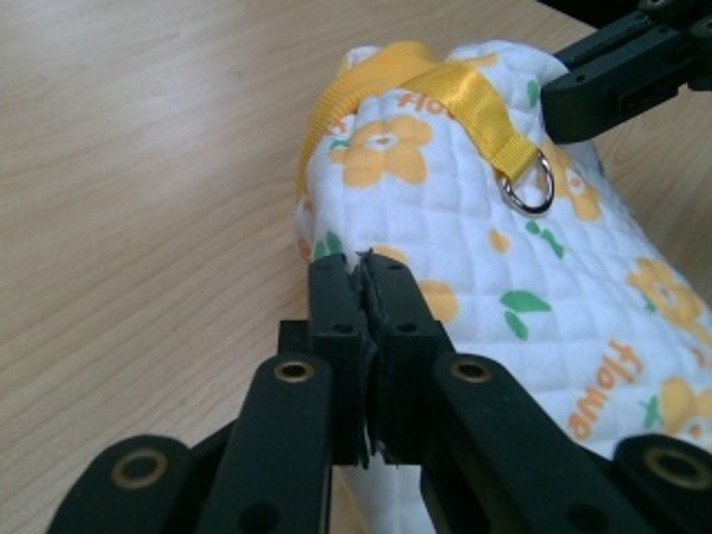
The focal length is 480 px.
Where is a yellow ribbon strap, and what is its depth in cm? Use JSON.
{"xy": [452, 83], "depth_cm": 13.1}
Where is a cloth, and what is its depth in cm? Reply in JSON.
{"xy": [559, 297], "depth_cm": 10.7}
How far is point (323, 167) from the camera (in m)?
0.118
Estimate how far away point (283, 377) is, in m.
0.068
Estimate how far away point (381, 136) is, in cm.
12.3
